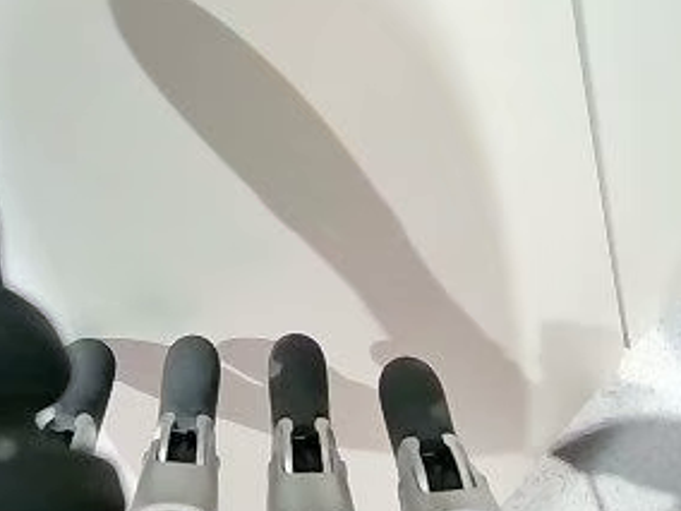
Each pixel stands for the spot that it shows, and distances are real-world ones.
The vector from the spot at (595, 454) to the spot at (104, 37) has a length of 0.566 m.
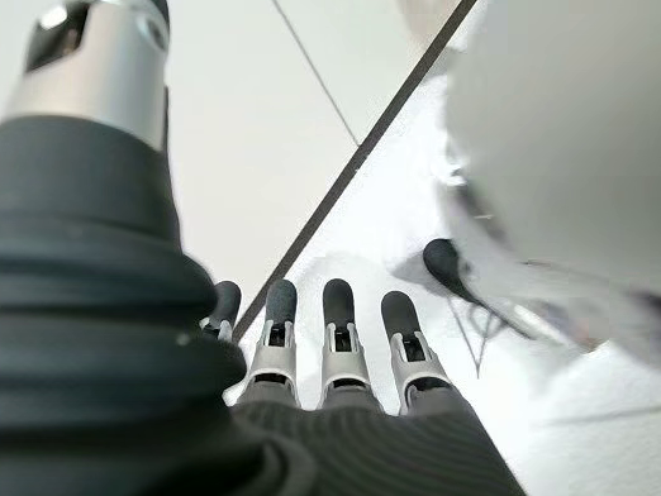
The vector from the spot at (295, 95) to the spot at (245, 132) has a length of 0.079 m.
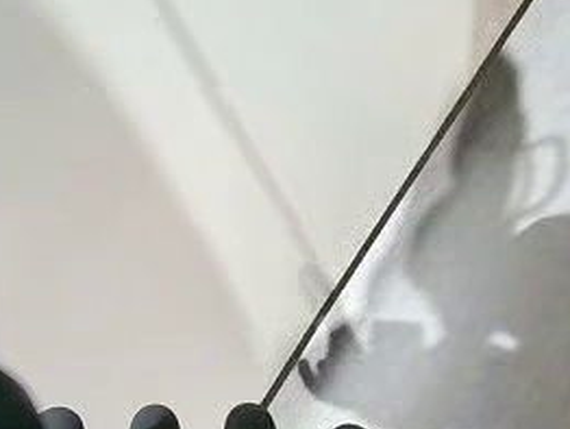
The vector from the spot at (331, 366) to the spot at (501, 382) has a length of 0.145 m.
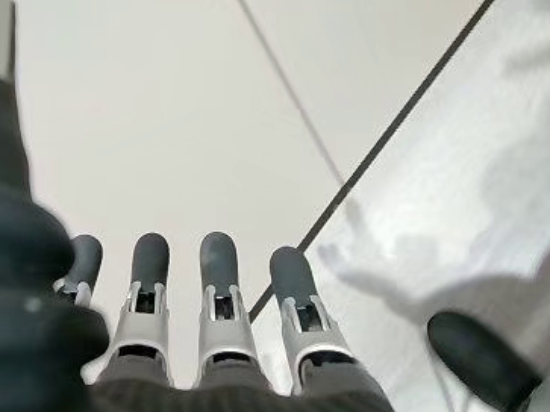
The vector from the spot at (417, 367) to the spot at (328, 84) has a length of 0.364 m.
